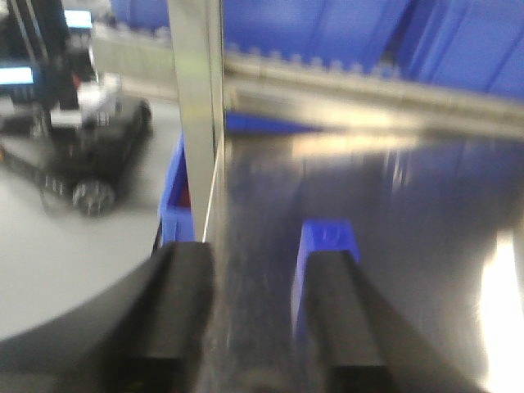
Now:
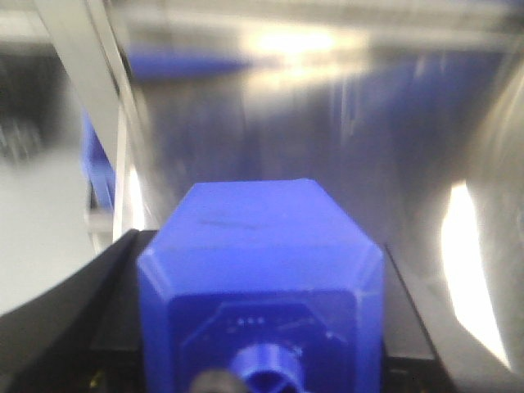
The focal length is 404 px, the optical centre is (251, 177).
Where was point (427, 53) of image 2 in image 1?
[474, 137]
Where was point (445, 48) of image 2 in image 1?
[490, 136]
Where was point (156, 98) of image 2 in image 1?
[242, 149]
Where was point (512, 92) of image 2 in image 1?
out of view
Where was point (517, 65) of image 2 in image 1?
out of view
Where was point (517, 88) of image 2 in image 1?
out of view
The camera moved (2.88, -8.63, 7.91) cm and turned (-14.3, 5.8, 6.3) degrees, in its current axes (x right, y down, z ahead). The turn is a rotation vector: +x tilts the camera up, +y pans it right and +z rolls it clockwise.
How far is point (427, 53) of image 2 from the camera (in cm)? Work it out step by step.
Match in image 1: (474, 137)
Lens distortion: small
Without the rotation = (474, 137) rotated by (14.3, -5.8, -6.3) degrees = (424, 12)
Disparity in y = 12 - 53 = -41 px
Pixels from centre = 12 - 177 = -165 px
Depth = (focal length × move down - pixels from centre × move ahead) / disparity = (404 × (-8.63) - (-165) × 7.91) / (-41) = (-3486.52 - (-1305.15)) / (-41) = -2181.37 / (-41) = 53.2 cm
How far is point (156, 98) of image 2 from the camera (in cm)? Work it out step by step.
Match in image 1: (242, 149)
Lens distortion: small
Without the rotation = (242, 149) rotated by (14.3, -5.8, -6.3) degrees = (190, 47)
Disparity in y = 47 - 98 = -51 px
Pixels from centre = 47 - 177 = -130 px
Depth = (focal length × move down - pixels from centre × move ahead) / disparity = (404 × (-8.63) - (-130) × 7.91) / (-51) = (-3486.52 - (-1028.3)) / (-51) = -2458.22 / (-51) = 48.2 cm
